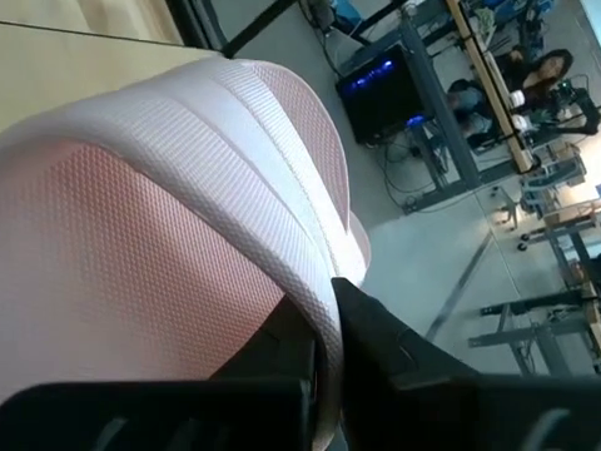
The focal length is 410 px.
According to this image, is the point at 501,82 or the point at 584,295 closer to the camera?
the point at 501,82

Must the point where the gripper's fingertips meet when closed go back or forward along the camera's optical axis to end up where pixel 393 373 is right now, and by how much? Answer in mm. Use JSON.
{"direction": "back", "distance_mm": 49}

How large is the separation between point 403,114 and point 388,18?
104.1 centimetres

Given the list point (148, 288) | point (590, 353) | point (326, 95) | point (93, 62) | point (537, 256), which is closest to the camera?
point (148, 288)

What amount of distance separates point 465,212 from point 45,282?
4283 mm

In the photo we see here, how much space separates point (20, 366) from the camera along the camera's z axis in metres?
0.109

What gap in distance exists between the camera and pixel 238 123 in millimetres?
95

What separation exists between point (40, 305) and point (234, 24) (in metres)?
2.235

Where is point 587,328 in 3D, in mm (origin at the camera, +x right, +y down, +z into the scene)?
(2004, 722, 2874)

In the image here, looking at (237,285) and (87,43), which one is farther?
(87,43)

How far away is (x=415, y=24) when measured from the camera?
9.676ft

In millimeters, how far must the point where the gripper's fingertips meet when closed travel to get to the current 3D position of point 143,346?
64

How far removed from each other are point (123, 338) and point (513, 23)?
367.7 cm

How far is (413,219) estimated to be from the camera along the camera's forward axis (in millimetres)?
3056

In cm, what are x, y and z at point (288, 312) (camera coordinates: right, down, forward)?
(-0.2, 1.8, 8.3)

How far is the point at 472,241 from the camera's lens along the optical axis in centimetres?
395.7

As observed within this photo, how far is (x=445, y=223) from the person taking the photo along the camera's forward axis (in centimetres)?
355.2

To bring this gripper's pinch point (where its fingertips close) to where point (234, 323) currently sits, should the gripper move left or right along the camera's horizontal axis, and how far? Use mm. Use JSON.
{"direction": "left", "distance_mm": 29}

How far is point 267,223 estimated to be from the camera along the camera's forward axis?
0.083 m

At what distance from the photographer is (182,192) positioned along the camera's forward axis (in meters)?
0.073

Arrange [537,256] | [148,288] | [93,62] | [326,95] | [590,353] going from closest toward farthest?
[148,288] → [93,62] → [326,95] → [590,353] → [537,256]

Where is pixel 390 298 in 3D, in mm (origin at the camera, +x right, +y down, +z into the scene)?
(517, 425, 2374)

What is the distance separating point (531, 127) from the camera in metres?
2.916

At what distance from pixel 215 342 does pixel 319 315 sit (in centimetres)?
6.9

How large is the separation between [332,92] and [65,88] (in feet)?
8.806

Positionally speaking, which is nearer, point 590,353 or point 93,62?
point 93,62

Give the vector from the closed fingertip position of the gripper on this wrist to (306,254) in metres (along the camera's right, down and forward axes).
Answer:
(-0.006, -0.012, -0.022)
